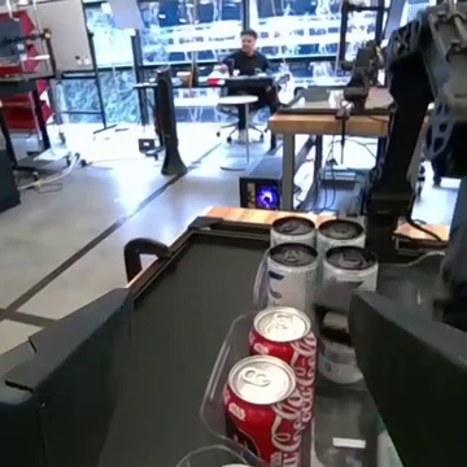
Would the red soda can at (262, 400) need a longer hook than the silver-white can at (292, 228) to pull it in to the camera? No
Measuring how far the silver-grey can at (349, 261) is from the red soda can at (262, 400), with the tape's end hooked on the silver-grey can at (349, 261), which way does the tape run across the photo: right or left? Left
Ranked by vertical place in the image, with rank 1 nearest the top edge, which of the silver-white can at (292, 228) or the red soda can at (262, 400) has the higher-numbered rank? The red soda can
Splitting the photo into two halves along a vertical line through the gripper, is the silver-grey can at (349, 261) found in the right or left part? Right
